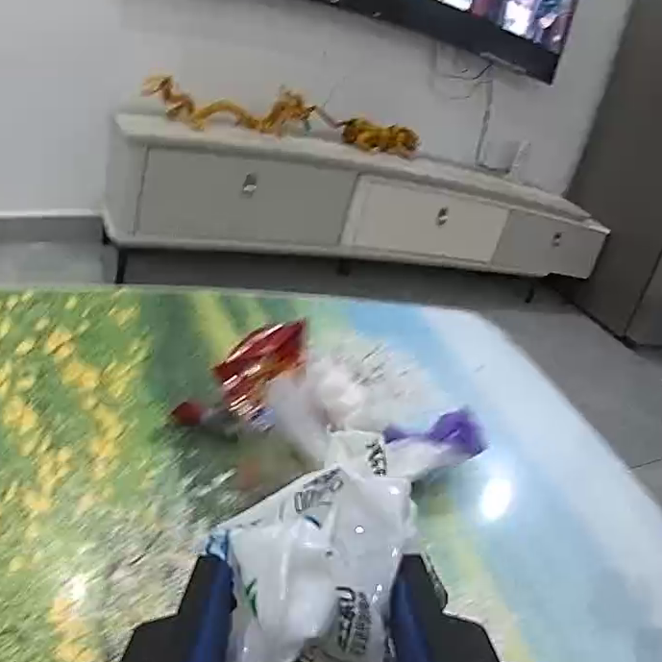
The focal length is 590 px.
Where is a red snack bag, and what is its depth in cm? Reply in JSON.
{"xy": [273, 348], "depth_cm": 34.0}
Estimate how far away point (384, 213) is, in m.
1.627
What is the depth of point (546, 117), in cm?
194.5
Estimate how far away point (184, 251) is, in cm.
165.0
